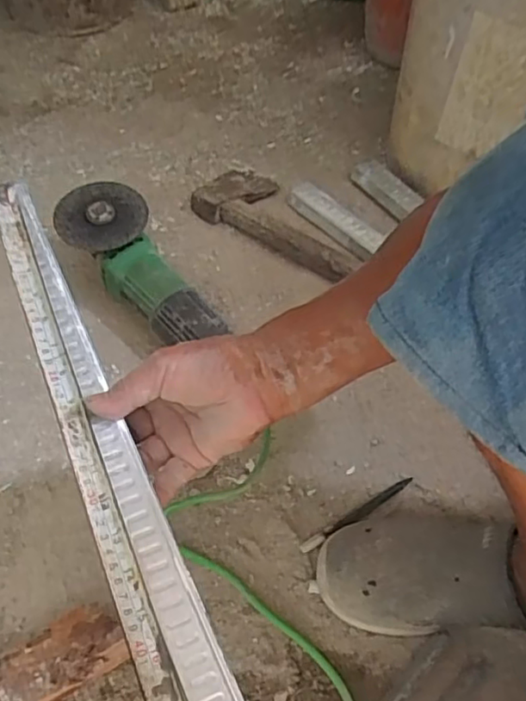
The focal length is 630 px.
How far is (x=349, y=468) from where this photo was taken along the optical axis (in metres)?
0.605

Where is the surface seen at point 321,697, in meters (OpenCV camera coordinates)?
(0.045, 0.279, 0.459)

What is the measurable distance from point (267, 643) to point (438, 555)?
0.157 m

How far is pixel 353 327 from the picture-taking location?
0.421m

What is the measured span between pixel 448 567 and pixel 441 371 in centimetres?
25.4

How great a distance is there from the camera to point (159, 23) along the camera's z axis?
1145 millimetres

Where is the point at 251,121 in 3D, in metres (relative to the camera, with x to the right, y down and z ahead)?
(-0.022, -0.315, 0.975)

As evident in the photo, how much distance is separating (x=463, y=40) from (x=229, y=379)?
0.515m

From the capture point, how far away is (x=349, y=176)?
3.021 feet

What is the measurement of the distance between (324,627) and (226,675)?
7.36 inches

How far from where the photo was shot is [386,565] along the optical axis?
493mm

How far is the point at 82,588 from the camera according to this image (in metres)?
0.494

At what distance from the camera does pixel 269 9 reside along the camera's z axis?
119.6 centimetres

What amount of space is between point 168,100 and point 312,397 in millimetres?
706

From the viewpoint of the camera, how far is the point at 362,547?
50.4cm

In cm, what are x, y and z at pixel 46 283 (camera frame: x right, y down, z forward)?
(-16.9, -4.4, 48.7)

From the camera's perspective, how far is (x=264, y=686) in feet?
1.505
